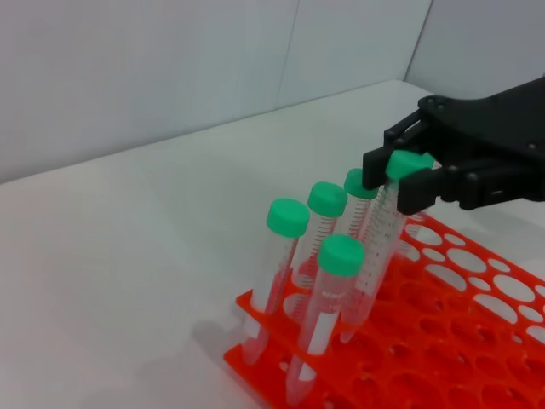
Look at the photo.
Would a ruler show the green cap seen at (341, 255) as wider than 0.009 m? Write 1 for yes and 0 for no.
1
The test tube seen at (288, 216) from the green cap seen at (341, 255), distance?
0.034 m.
What distance separates the test tube seen at (288, 216) from the camera?
0.251 m.
depth of the green cap seen at (341, 255)
0.233 m.
